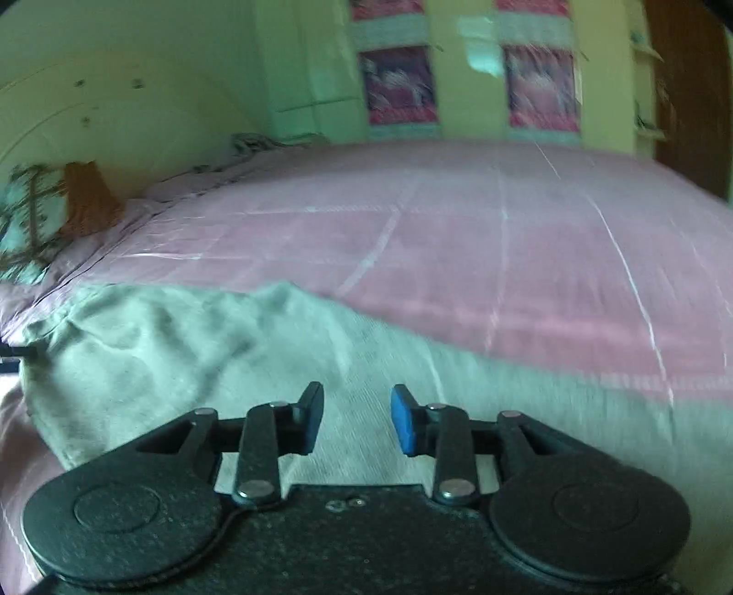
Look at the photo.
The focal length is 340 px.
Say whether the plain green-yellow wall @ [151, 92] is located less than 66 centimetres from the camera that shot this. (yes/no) no
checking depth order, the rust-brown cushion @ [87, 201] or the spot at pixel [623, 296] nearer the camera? Should be the spot at pixel [623, 296].
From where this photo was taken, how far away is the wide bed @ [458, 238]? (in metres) 0.39 metres.
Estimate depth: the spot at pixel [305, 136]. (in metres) Approximately 1.84 metres.
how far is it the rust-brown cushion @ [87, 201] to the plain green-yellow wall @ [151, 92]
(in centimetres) The distance is about 67 centimetres.
